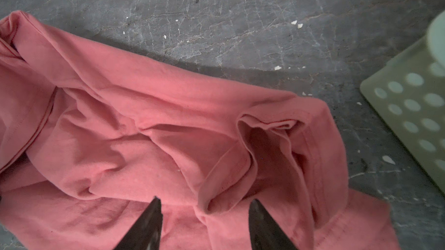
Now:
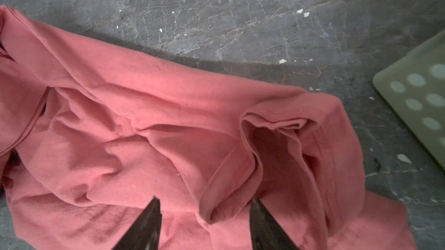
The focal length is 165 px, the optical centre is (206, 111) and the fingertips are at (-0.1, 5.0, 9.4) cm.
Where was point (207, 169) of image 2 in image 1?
[206, 165]
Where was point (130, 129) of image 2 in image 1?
[134, 129]
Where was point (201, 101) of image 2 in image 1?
[202, 103]
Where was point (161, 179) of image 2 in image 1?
[163, 174]
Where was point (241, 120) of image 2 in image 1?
[237, 121]
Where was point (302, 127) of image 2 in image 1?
[291, 128]
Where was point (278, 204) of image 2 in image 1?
[271, 199]
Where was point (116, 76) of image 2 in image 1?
[122, 79]
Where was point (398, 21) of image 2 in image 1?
[383, 34]
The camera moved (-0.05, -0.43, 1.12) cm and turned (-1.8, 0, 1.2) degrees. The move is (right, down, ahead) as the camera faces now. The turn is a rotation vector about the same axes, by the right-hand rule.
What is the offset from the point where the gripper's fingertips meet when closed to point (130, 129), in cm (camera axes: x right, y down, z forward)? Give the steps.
Same point in image 1: (134, 129)
Lens distortion: small
With the camera's turn undone = (134, 129) rotated by (1.8, 0, -1.2) degrees = (135, 125)
Parallax in x = 135 - 130 = 5 px, too small to triangulate
Depth ≈ 19.3 cm
Right of the camera = (x - centre x) · depth / focal length = (130 - 206) · 19.3 / 165 = -8.9 cm
Down from the camera = (y - centre y) · depth / focal length = (129 - 111) · 19.3 / 165 = 2.1 cm
From the fingertips = (right, down, depth) - fingertips = (-8.9, 2.1, 19.3) - (-0.1, 5.0, 9.4) = (-8.8, -2.9, 9.9) cm
Is that point where the fingertips would close? no
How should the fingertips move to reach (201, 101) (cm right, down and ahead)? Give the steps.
Same point in image 1: (202, 103)
Lens distortion: small
With the camera's turn undone = (202, 103) rotated by (1.8, 0, -1.2) degrees = (202, 98)
Parallax in y = 98 - 101 = -3 px, too small to triangulate
Depth ≈ 16.9 cm
Right of the camera = (x - centre x) · depth / focal length = (201 - 206) · 16.9 / 165 = -0.5 cm
Down from the camera = (y - centre y) · depth / focal length = (101 - 111) · 16.9 / 165 = -1.0 cm
From the fingertips = (right, down, depth) - fingertips = (-0.5, -1.0, 16.9) - (-0.1, 5.0, 9.4) = (-0.4, -6.0, 7.5) cm
Is that point where the fingertips would close? no
